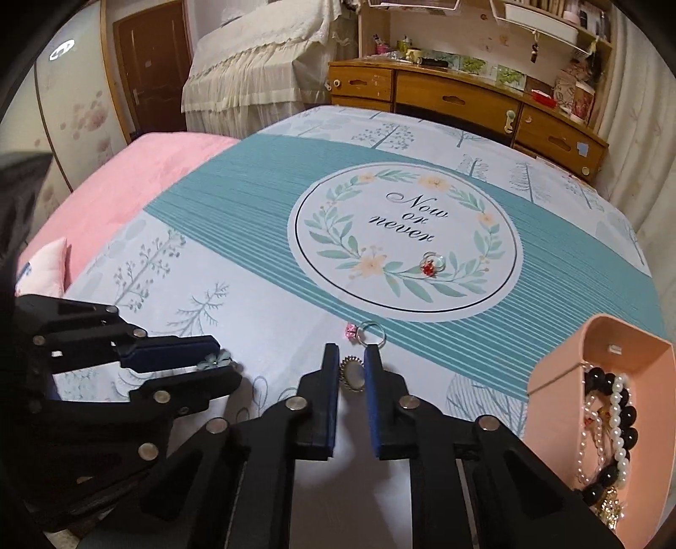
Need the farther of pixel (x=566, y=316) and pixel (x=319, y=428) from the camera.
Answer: pixel (x=566, y=316)
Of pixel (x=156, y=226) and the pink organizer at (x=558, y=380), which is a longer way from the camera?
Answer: pixel (x=156, y=226)
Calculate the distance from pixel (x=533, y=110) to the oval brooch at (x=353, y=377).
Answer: ~101.4 cm
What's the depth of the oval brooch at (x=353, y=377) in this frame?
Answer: ~13.2 cm
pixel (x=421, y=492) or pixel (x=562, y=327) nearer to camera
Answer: pixel (x=421, y=492)
